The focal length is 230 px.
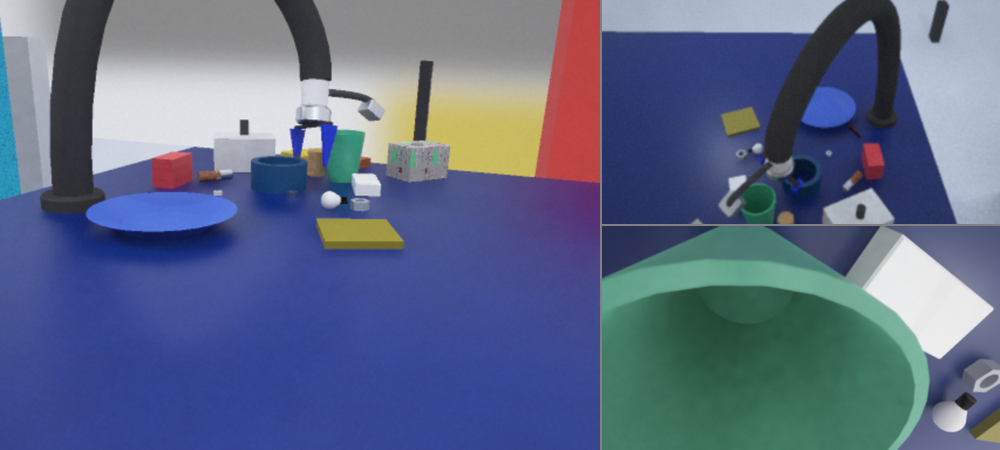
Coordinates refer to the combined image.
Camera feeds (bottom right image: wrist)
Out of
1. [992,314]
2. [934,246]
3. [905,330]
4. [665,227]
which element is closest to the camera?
[905,330]

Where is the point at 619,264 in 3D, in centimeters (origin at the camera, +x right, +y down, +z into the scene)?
(-8.3, -3.3, 10.6)

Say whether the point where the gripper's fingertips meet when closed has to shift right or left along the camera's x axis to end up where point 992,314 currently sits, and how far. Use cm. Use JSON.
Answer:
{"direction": "right", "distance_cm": 13.7}

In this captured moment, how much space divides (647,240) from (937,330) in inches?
6.15

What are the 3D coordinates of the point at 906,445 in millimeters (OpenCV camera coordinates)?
(122, 124, 269)

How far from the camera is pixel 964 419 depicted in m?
0.207

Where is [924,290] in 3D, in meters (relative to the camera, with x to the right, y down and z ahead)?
(0.063, -0.024, 0.118)

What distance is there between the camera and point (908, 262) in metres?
0.107

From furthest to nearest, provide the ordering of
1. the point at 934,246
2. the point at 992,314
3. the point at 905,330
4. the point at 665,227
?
the point at 992,314
the point at 934,246
the point at 665,227
the point at 905,330

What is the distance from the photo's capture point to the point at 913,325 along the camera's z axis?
131 millimetres

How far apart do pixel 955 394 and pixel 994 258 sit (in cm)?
13.6

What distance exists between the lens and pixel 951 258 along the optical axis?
0.136 m

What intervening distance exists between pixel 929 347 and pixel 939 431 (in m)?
0.172

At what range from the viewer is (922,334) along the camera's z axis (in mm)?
136

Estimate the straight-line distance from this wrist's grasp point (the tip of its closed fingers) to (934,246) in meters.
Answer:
0.134

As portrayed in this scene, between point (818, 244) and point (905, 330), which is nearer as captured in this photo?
point (905, 330)

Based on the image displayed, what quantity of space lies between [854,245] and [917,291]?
0.130 feet

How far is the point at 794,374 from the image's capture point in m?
0.101

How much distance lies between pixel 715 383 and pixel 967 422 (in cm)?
29.0

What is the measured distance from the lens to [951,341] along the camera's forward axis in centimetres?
14.5

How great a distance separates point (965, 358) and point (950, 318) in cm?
8.5

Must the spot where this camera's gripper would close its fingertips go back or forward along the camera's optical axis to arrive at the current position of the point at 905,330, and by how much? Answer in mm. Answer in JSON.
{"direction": "back", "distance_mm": 111}

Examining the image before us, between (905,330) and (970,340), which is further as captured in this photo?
(970,340)

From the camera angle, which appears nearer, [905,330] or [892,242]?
[905,330]

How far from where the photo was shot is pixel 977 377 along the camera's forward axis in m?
0.192

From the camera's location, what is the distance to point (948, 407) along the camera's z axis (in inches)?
8.29

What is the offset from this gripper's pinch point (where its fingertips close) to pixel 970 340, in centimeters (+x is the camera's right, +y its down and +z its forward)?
(12.9, -5.8, 3.3)
